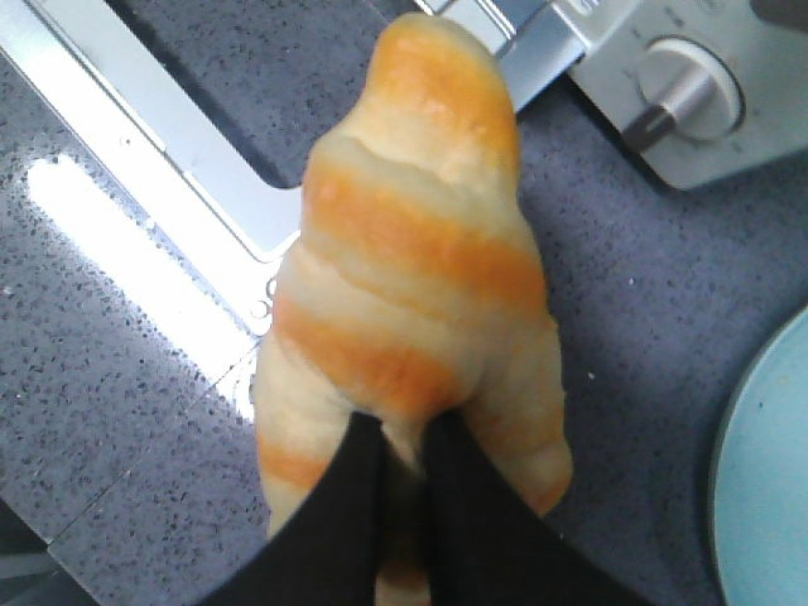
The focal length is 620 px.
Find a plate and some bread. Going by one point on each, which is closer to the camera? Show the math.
Plate: at (761, 448), depth ≈ 28.2 cm
Bread: at (410, 314), depth ≈ 11.2 cm
Compare the depths: 11.2 < 28.2
Closer to the camera: bread
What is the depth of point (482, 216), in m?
0.119
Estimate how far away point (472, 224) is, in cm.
11.7
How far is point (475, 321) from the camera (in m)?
0.116
